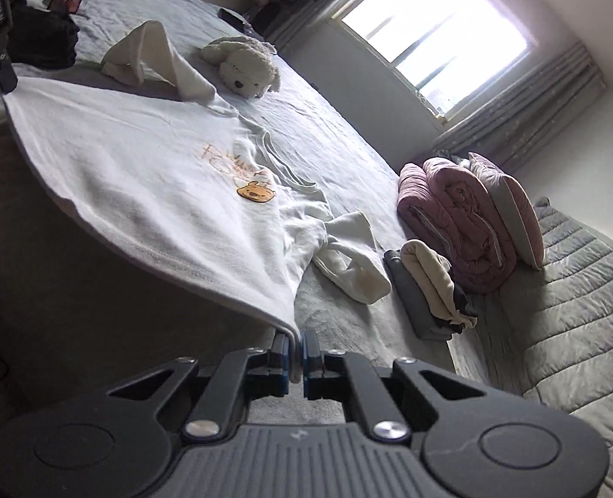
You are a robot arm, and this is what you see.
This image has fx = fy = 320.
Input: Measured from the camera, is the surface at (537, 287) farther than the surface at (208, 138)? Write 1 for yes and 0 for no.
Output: 1
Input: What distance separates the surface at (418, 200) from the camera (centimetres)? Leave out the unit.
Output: 102.9
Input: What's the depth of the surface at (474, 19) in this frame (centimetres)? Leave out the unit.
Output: 196.5
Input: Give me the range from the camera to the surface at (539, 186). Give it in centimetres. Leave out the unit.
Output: 166.4
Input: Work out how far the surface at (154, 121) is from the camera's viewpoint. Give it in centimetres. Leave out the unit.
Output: 31.9
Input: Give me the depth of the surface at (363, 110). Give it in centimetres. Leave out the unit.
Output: 245.1
